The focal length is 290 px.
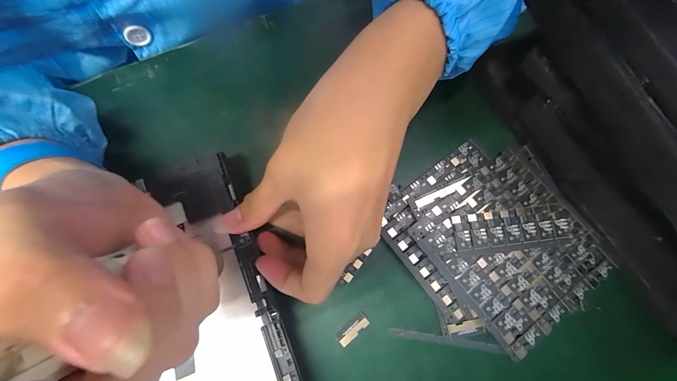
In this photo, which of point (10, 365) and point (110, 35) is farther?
point (110, 35)

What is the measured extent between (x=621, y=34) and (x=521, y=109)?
8.2cm

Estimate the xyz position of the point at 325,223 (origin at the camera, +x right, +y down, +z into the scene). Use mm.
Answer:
(-7, 17, 149)

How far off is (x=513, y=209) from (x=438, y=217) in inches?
2.23

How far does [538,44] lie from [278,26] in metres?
0.209

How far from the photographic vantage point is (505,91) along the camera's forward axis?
22.0 cm

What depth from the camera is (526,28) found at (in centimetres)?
18.1

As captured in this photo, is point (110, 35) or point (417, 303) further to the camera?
point (110, 35)

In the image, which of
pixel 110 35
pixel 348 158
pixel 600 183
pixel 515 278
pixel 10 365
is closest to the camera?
pixel 10 365

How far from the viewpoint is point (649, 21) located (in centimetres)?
12.1

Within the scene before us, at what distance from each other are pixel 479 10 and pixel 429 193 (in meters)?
0.120

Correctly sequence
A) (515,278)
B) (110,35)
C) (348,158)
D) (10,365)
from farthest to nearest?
(110,35), (515,278), (348,158), (10,365)

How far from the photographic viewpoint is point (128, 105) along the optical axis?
0.249 metres

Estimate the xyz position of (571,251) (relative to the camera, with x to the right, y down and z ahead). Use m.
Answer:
(0.172, 0.045, 0.210)

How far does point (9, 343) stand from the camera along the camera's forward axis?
72 millimetres

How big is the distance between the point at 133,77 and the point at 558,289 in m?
0.382

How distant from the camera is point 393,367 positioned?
0.668 ft

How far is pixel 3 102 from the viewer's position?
0.165m

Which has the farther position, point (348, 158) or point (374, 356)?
point (374, 356)

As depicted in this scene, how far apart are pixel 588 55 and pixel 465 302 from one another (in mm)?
166

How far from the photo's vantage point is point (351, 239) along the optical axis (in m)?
0.149

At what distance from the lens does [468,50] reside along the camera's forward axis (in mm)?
177

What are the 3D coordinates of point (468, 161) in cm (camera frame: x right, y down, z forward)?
(10.4, -2.3, 22.8)
